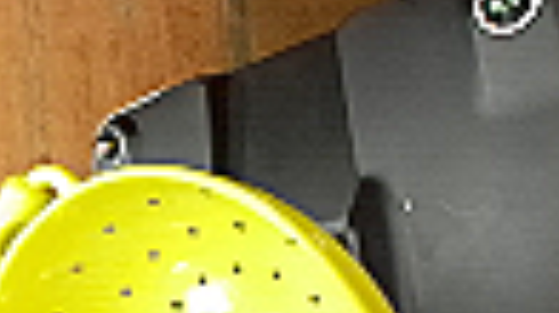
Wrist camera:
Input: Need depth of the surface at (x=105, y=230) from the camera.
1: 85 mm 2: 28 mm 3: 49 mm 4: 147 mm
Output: 4
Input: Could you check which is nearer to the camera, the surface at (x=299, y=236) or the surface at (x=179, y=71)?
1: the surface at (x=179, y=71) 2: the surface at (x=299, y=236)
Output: 2
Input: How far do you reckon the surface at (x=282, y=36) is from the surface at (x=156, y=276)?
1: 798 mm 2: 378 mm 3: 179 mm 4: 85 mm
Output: 1
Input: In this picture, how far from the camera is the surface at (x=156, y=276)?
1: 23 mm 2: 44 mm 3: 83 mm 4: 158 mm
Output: 4
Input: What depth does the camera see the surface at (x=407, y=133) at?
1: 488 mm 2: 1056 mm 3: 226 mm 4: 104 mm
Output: 1
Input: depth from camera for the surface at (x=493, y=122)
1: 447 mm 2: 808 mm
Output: 1
